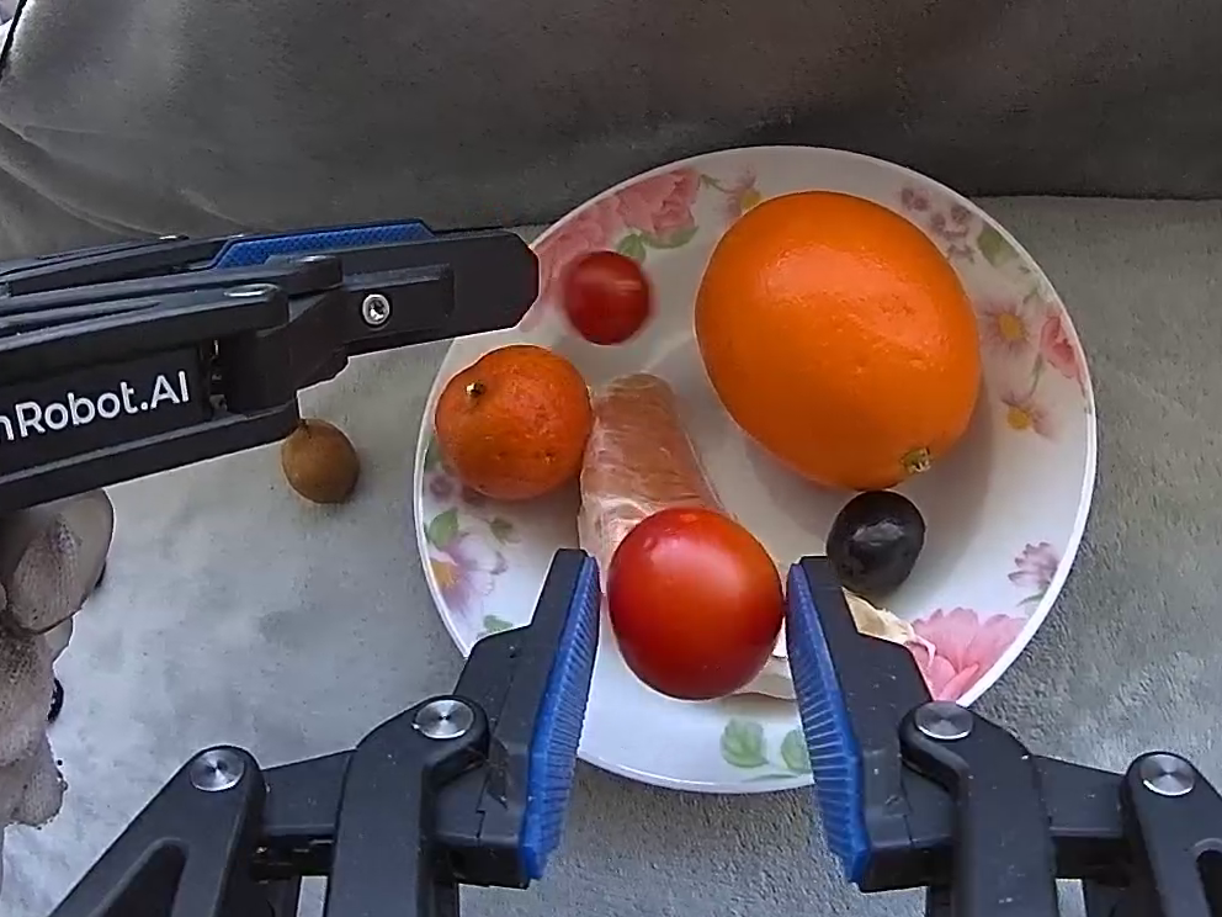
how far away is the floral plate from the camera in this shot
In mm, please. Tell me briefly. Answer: I'd estimate 161 mm.
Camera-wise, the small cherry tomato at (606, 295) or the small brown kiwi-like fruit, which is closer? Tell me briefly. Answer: The small cherry tomato is closer.
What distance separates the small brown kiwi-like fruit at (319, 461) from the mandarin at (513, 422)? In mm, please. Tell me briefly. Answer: Just about 97 mm.
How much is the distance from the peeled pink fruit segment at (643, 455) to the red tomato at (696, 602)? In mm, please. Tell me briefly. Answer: Approximately 91 mm.
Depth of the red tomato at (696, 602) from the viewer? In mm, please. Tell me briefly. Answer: Maybe 108 mm.
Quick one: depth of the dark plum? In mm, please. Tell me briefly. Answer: Roughly 168 mm from the viewpoint.
